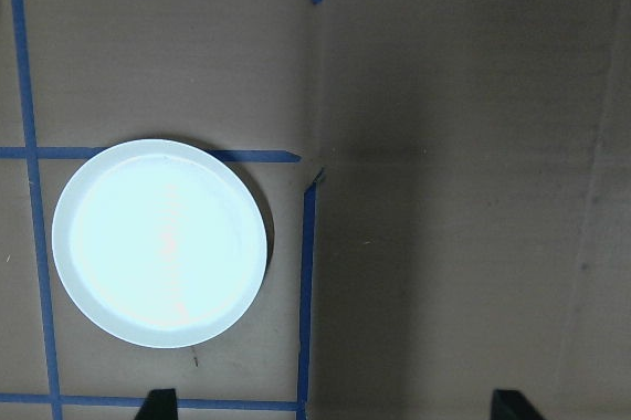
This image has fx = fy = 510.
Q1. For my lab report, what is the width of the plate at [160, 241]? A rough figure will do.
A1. about 19 cm

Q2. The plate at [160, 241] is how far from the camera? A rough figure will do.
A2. about 45 cm

